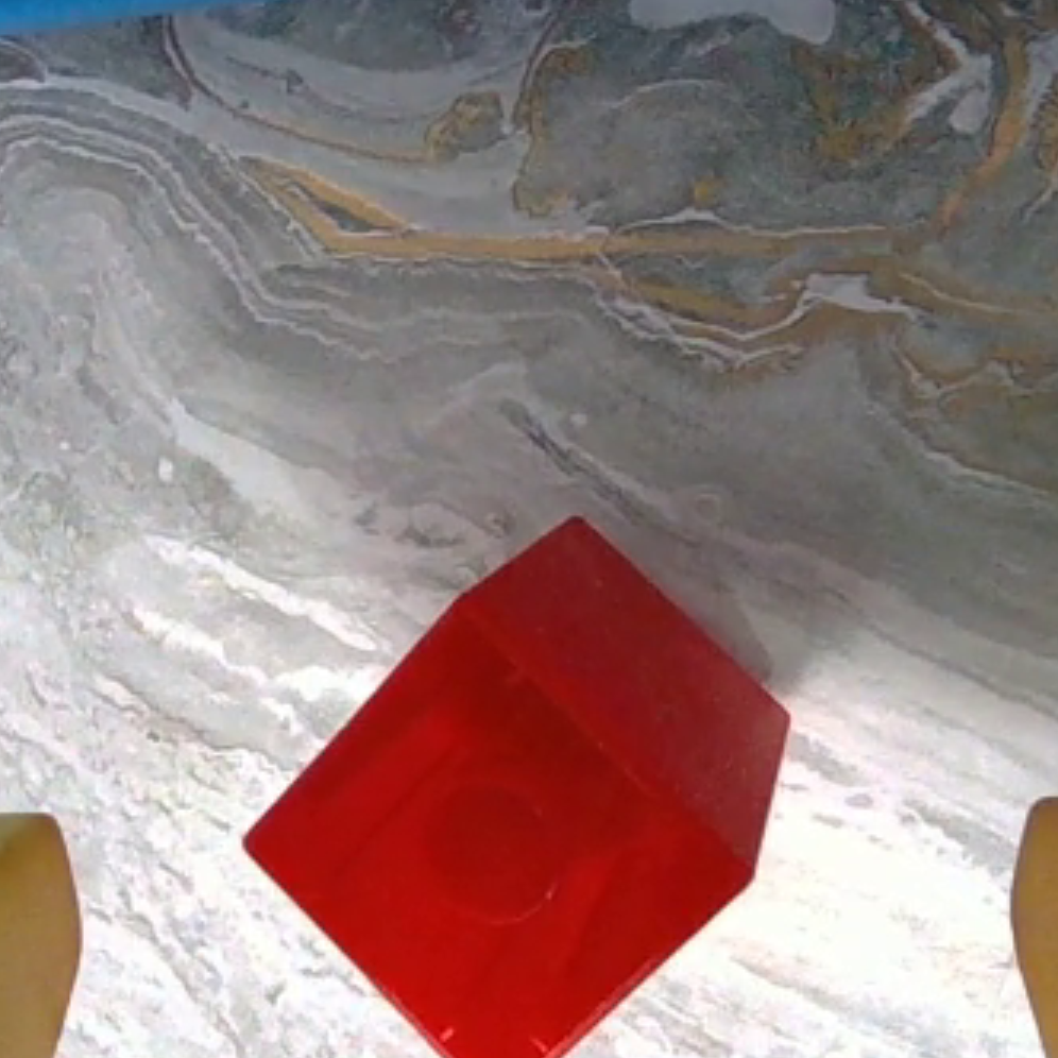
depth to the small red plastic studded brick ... 4 in.
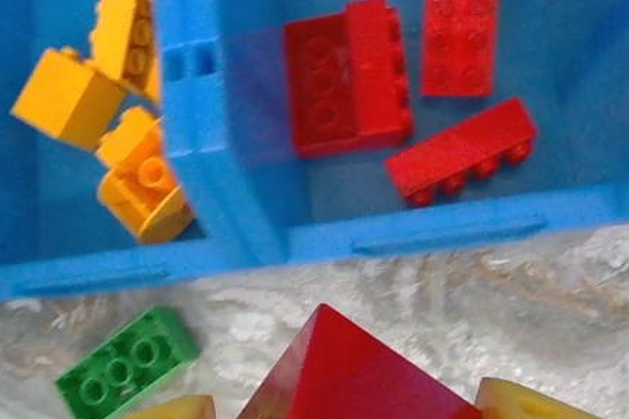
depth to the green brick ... 11 in.
